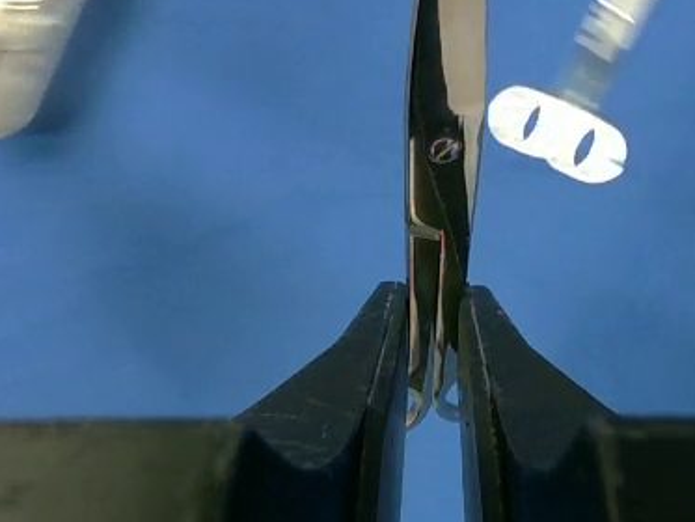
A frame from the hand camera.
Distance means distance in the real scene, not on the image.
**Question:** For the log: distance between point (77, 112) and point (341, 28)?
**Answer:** roughly 172 millimeters

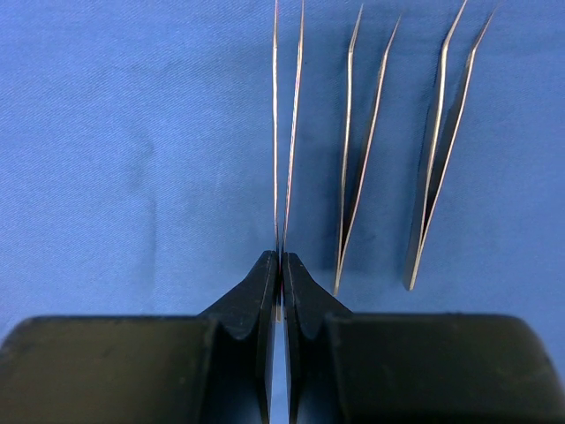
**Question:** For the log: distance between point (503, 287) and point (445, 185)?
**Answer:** roughly 66 millimeters

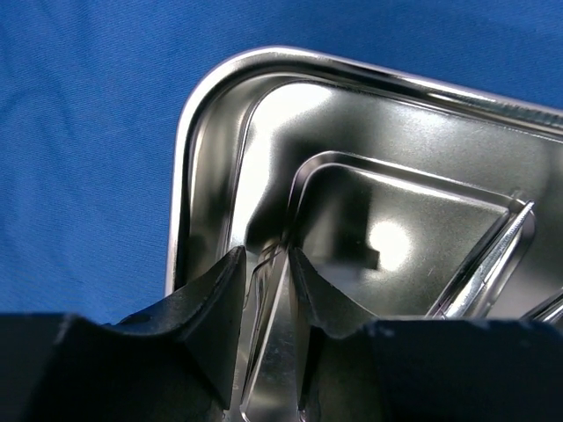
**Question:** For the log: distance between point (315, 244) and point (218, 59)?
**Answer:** roughly 83 millimeters

